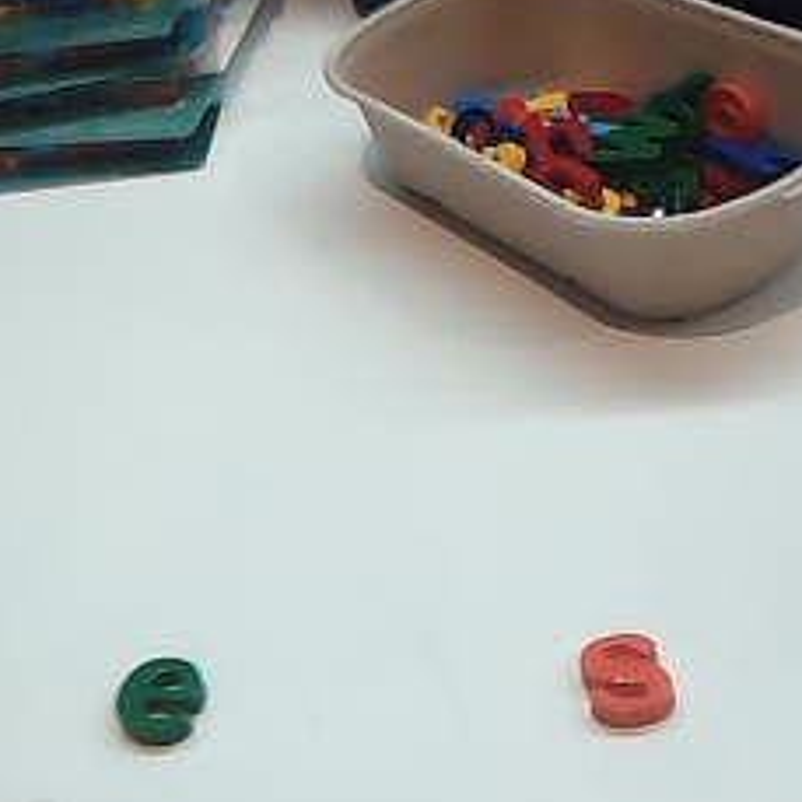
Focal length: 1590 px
The beige tray seen at (779, 204) and the red letter seen at (628, 674) sit about 14.7 centimeters from each other.
In this photo, of the beige tray and the red letter seen at (628, 674), the one closer to the camera is the red letter.
Width-wise, the green letter seen at (166, 695) comes in at 2.3 centimeters.
From the viewpoint of this photo, the green letter seen at (166, 695) is 40.2 centimeters away.
